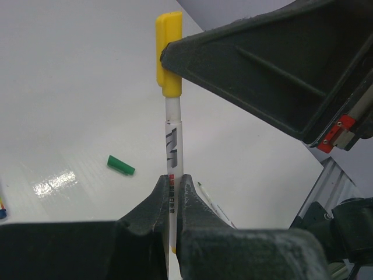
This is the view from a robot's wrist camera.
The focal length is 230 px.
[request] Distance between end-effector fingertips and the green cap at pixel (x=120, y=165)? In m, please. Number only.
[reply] 0.195
